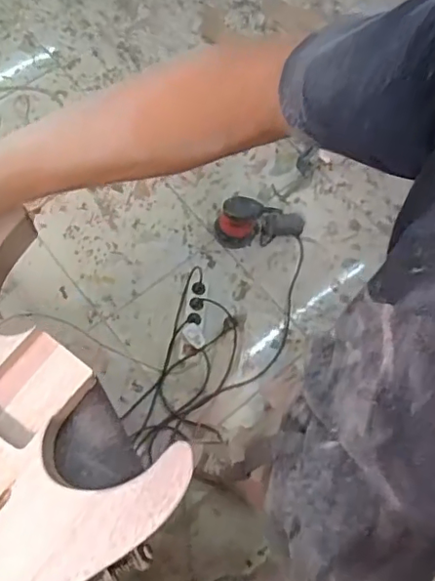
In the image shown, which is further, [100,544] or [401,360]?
[100,544]

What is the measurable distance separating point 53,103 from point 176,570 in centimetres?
136.4

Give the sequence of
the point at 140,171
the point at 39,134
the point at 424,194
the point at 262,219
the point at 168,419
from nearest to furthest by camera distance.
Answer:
the point at 424,194 < the point at 39,134 < the point at 140,171 < the point at 168,419 < the point at 262,219

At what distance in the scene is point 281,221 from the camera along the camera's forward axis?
61.23 inches

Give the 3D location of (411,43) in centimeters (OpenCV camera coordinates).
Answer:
(9.7, -12.5, 28.2)

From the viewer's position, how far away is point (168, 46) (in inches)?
72.59

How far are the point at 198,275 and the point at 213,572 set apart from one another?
0.714 metres

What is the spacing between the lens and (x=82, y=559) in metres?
0.360

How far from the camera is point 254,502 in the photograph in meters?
1.315

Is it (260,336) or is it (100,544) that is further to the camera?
(260,336)

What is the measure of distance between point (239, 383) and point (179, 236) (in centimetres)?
46.9

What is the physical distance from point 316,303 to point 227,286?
0.810 ft

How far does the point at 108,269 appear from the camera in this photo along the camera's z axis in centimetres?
154.6

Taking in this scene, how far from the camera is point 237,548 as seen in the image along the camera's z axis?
128.6 centimetres

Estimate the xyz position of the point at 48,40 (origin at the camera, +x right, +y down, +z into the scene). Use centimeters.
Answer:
(-57.0, -84.0, 176.1)

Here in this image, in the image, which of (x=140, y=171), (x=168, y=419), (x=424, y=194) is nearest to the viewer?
(x=424, y=194)

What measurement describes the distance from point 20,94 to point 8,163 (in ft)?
4.759

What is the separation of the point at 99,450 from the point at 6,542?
9.5 centimetres

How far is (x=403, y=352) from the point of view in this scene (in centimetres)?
30.2

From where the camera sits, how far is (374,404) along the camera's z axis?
34.4 cm

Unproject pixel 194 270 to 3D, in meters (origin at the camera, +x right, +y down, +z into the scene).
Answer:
(-0.068, -0.056, 1.514)

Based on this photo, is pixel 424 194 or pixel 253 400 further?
pixel 253 400

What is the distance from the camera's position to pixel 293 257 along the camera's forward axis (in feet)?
5.187
